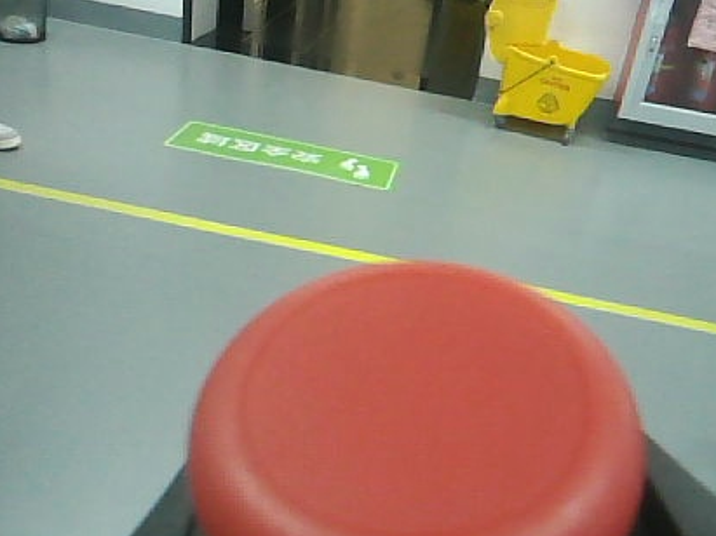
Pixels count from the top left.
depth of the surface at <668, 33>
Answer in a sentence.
The z-distance from the camera to the surface at <668, 33> is 10.8 feet.
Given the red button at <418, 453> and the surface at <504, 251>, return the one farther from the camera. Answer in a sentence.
Of the red button at <418, 453> and the surface at <504, 251>, the camera is farther from the surface at <504, 251>.
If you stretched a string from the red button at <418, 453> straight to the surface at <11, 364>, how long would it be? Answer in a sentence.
Between the red button at <418, 453> and the surface at <11, 364>, the distance is 5.9 feet.
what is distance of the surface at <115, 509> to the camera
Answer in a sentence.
Measured from the camera, the surface at <115, 509> is 4.7 feet away.
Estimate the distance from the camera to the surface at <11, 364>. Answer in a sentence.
The camera is separated from the surface at <11, 364> by 5.7 feet.
